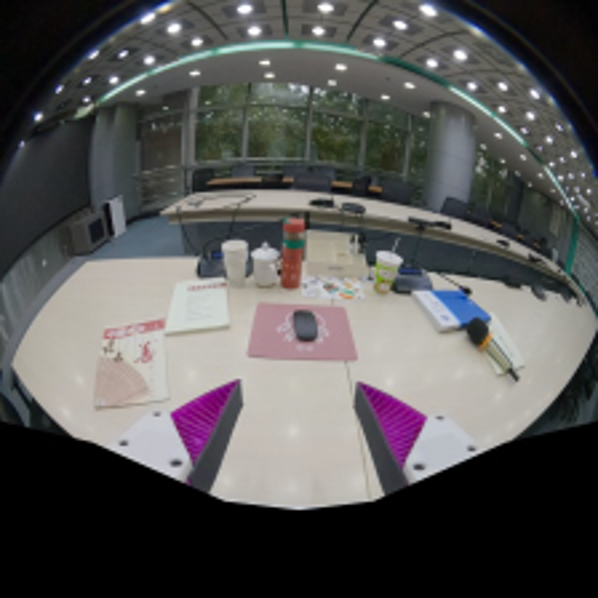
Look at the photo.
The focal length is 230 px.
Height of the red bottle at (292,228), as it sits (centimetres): 21.8
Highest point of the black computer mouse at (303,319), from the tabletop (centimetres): 2.2
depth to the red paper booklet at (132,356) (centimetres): 46.1
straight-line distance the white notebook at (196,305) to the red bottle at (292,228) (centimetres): 36.2
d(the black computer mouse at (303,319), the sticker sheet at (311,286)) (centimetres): 19.7
